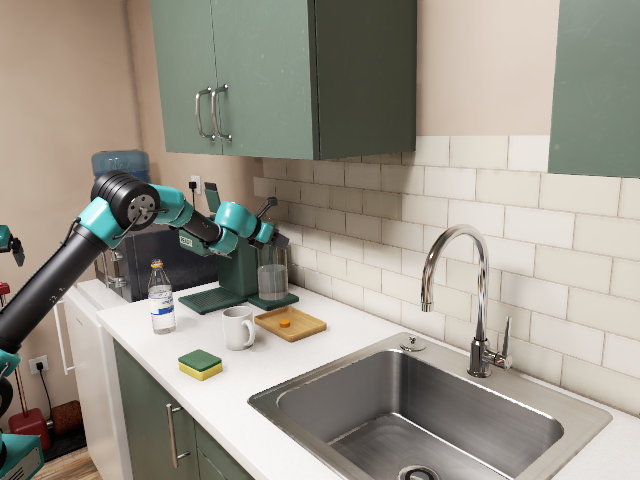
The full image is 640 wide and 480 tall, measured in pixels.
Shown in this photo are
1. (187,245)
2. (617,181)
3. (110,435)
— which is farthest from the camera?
(110,435)

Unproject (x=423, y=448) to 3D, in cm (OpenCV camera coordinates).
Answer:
(23.8, 48.0, 112.6)

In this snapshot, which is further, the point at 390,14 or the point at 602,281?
the point at 390,14

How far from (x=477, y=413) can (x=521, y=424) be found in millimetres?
102

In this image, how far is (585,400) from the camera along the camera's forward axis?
0.993 m

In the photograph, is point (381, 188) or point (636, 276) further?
point (381, 188)

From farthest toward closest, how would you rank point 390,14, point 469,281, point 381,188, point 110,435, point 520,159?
point 110,435 > point 381,188 > point 469,281 > point 390,14 > point 520,159

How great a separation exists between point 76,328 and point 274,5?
1.504m

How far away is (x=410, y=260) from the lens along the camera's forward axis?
1313mm

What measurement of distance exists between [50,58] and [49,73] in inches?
2.81

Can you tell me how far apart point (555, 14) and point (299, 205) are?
0.954 m

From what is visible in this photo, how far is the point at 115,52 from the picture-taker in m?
2.554

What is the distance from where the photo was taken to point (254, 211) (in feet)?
6.254

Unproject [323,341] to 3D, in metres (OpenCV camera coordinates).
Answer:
(0.009, 0.271, 1.304)

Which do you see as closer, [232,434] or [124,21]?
[232,434]

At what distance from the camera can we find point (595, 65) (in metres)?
0.583

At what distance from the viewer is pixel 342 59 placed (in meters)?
1.039

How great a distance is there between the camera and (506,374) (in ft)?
3.603

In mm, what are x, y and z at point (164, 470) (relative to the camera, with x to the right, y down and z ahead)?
(-452, 670, 1420)

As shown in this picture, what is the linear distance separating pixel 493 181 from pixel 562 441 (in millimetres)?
534

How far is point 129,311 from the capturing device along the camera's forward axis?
157.1 centimetres

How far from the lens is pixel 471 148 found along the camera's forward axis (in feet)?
3.639

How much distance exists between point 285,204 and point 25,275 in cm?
157.0
